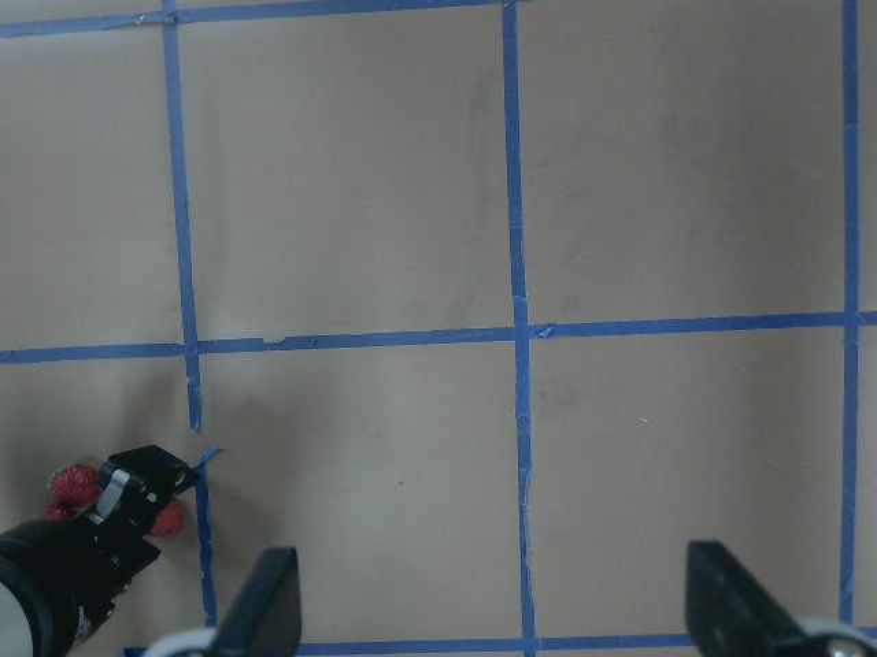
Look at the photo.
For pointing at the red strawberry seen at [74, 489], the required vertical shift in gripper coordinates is down.
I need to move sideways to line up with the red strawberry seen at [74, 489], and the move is 27.7 cm to the left.
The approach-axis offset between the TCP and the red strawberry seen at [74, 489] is 28.3 cm.
